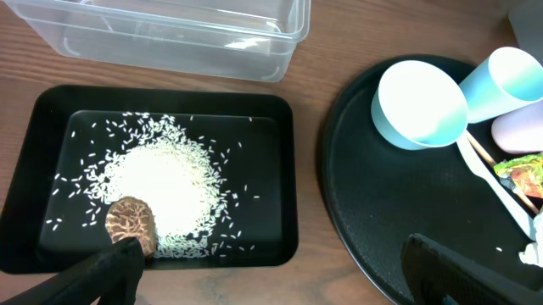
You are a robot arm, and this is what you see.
Operator: In gripper coordinates, how is the shallow black tray @ x=40, y=250 offset from the fingertips? Give it in cm. Count right and down and forward as positive.
Robot: [-23.0, 13.3, 12.8]
Operator: Forward distance along the gripper's axis, fingertips to the thin wooden stick @ x=478, y=146? Give it in cm.
Robot: 27.0
Operator: What direction, left or right, puts the gripper in line with the thin wooden stick @ x=478, y=146?
Robot: right
